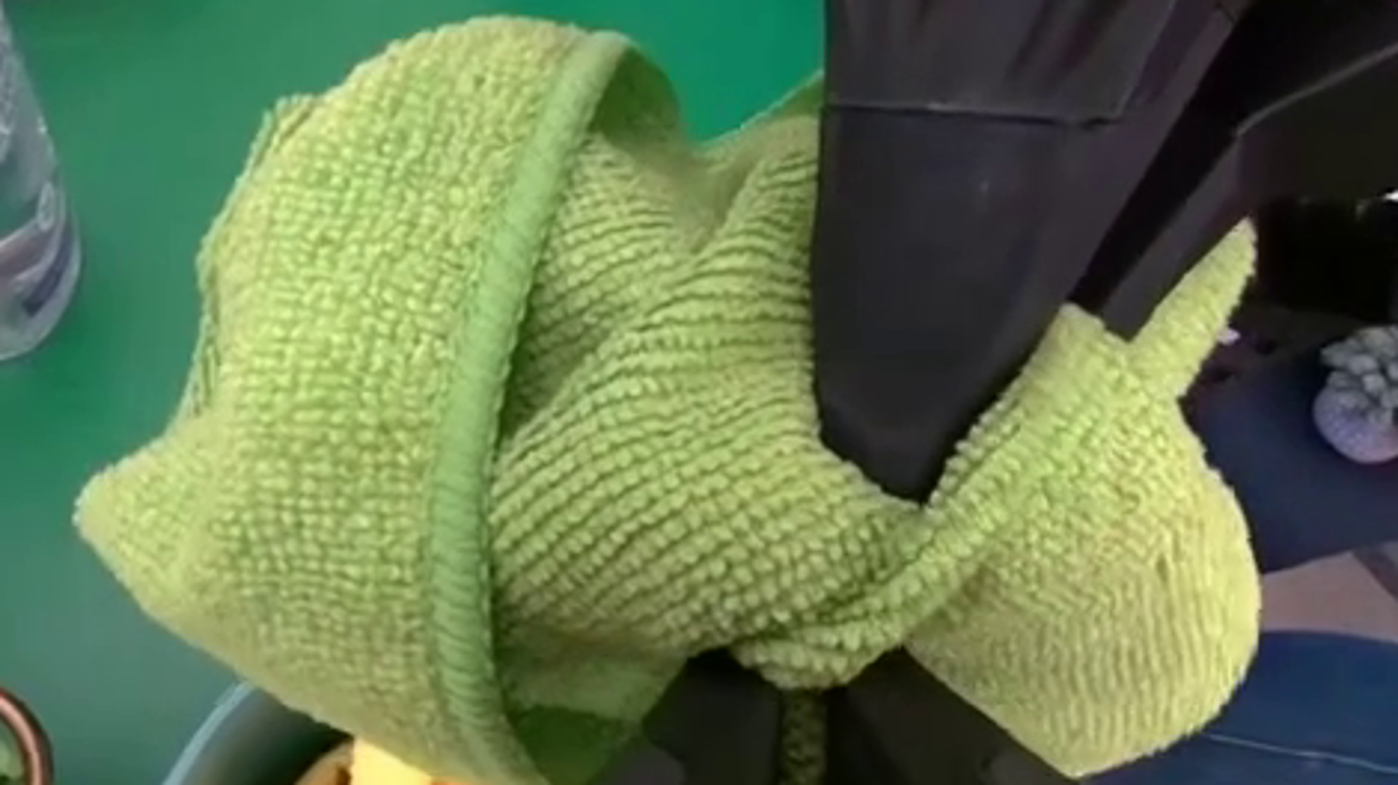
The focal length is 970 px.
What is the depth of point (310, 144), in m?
0.093
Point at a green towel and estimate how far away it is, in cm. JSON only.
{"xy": [489, 492], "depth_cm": 8.8}
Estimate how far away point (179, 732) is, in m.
0.304
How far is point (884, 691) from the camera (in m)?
0.082
